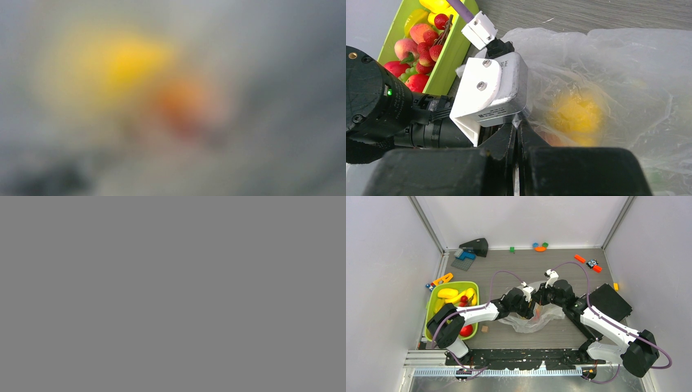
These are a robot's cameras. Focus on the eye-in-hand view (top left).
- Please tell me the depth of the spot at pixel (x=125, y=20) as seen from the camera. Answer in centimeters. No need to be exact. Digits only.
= 18
